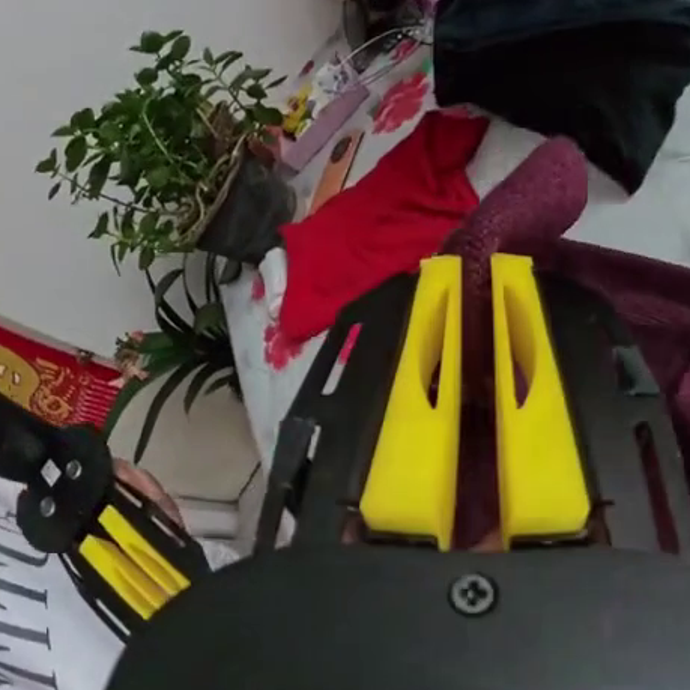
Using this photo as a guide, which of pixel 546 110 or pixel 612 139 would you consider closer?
pixel 612 139

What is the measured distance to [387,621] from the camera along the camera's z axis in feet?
0.161

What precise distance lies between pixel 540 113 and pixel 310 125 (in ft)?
1.888

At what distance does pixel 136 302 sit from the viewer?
4.361 ft

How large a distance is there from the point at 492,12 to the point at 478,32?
0.031m

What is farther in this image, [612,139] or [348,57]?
[348,57]

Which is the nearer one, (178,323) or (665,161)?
(665,161)

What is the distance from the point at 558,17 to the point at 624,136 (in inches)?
5.37

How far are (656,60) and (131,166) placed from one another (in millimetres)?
771

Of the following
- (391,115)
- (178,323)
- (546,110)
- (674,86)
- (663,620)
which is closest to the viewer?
(663,620)

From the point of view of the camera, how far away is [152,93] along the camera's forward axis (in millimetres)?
642

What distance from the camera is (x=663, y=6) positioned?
20.3cm

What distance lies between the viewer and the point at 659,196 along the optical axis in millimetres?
284

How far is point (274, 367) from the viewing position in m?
0.700

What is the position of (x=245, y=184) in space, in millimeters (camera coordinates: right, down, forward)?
(-184, -272, 708)

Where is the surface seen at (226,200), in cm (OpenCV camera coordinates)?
(-20.9, -23.3, 68.5)

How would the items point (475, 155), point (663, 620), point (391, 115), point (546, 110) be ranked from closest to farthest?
point (663, 620) < point (546, 110) < point (475, 155) < point (391, 115)

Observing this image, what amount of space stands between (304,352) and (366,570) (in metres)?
0.594

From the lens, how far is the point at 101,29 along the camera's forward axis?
792mm

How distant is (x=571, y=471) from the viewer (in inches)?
2.46

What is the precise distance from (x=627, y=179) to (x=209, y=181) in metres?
0.643

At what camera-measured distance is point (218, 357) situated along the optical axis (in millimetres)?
1186

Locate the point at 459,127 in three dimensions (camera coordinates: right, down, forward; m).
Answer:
(0.144, -0.289, 0.496)
